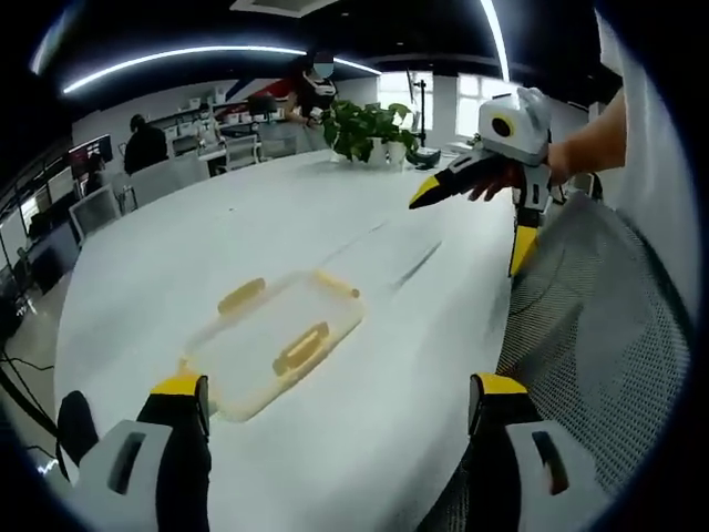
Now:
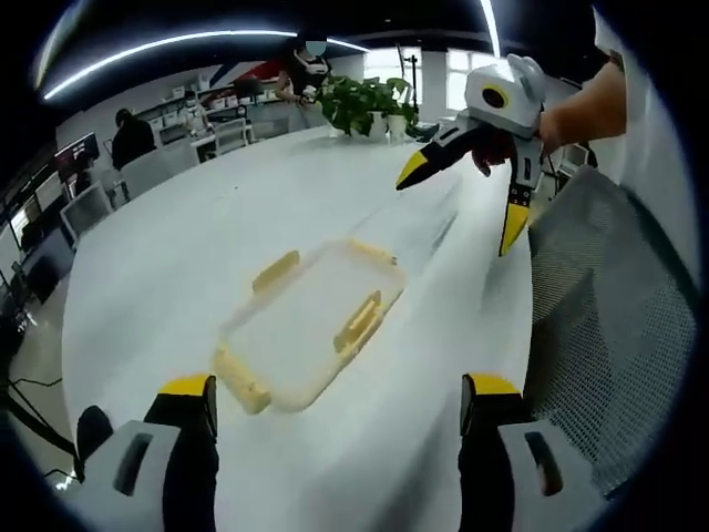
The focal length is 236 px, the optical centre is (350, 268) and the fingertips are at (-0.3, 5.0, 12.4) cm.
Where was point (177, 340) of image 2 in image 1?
[154, 347]
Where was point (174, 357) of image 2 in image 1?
[149, 361]
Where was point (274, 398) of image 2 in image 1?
[220, 408]
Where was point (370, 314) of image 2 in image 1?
[314, 343]
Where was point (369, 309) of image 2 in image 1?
[312, 339]
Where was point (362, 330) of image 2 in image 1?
[306, 358]
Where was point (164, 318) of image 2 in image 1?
[147, 325]
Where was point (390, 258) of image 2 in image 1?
[351, 291]
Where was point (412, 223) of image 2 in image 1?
[386, 255]
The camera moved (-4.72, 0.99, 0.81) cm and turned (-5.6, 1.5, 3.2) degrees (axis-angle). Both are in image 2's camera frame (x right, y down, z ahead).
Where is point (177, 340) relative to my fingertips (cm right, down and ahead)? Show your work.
In image 1: (154, 347)
Lens distortion: too large to triangulate
Depth ≈ 18.2 cm
Right of the camera ≈ -17.4 cm
Down from the camera ≈ 7.3 cm
From the fingertips = (right, down, depth) − fingertips = (-17.4, 7.3, 18.2) − (-0.3, 5.0, 12.4) = (-17.1, 2.3, 5.8) cm
Would closing now pinch that exact spot? no
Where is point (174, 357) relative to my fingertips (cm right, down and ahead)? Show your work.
In image 1: (149, 361)
Lens distortion: too large to triangulate
Depth ≈ 16.7 cm
Right of the camera ≈ -16.9 cm
Down from the camera ≈ 8.5 cm
From the fingertips = (right, down, depth) − fingertips = (-16.9, 8.5, 16.7) − (-0.3, 5.0, 12.4) = (-16.6, 3.5, 4.3) cm
Would closing now pinch that exact spot? no
